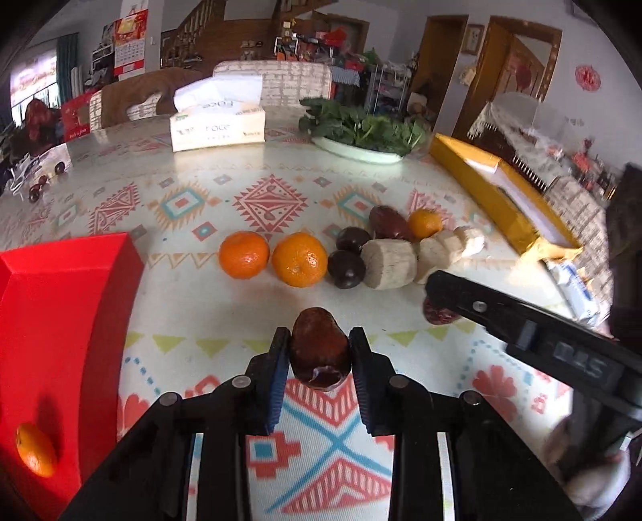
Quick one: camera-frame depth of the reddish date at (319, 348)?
0.105 m, roughly.
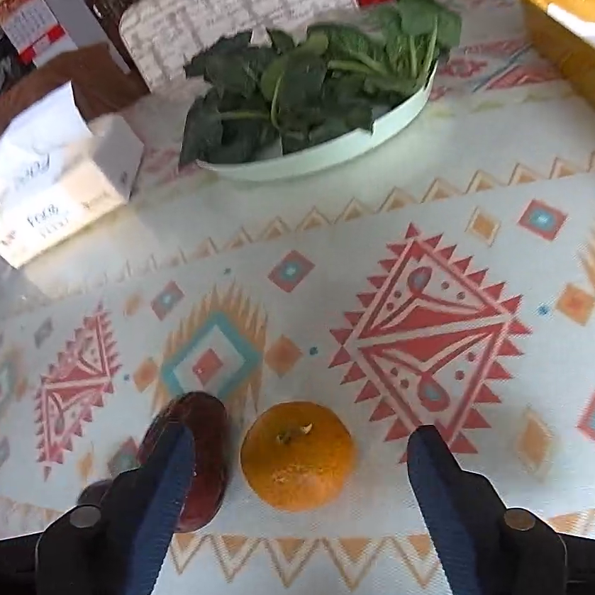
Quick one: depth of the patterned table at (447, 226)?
0.176 m, roughly.
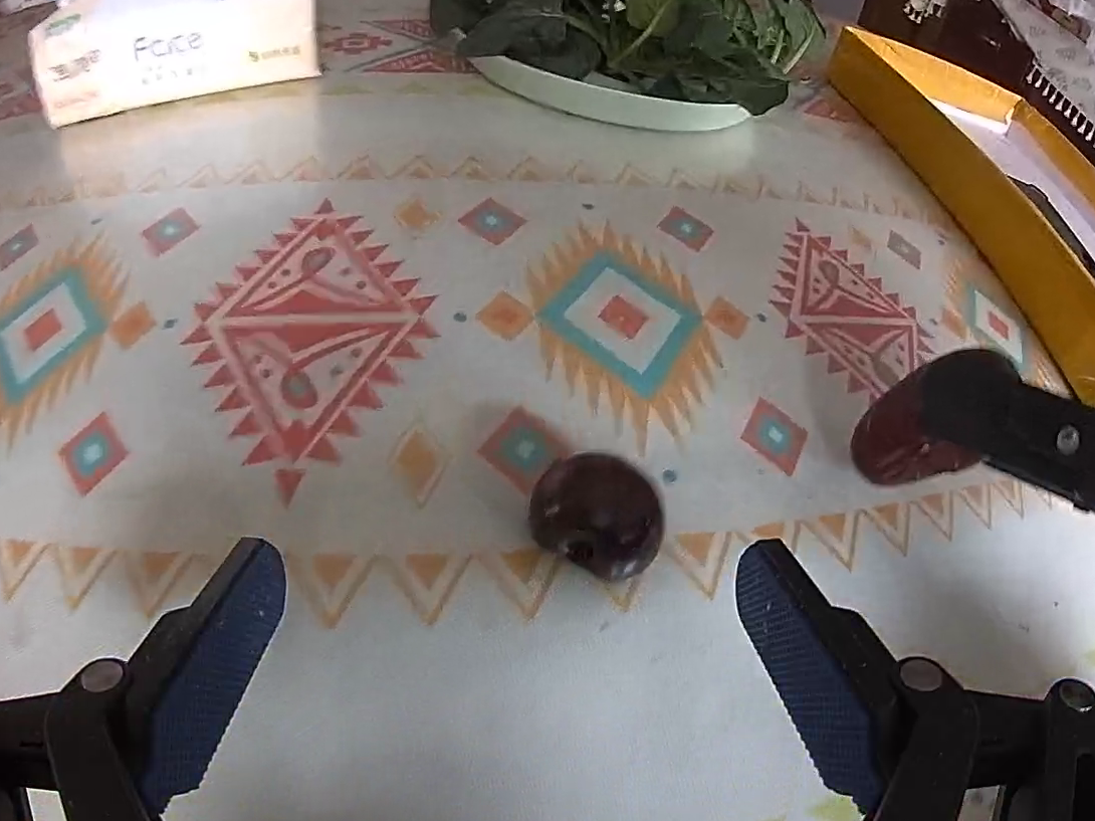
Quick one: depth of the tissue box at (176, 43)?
0.215 m, roughly.
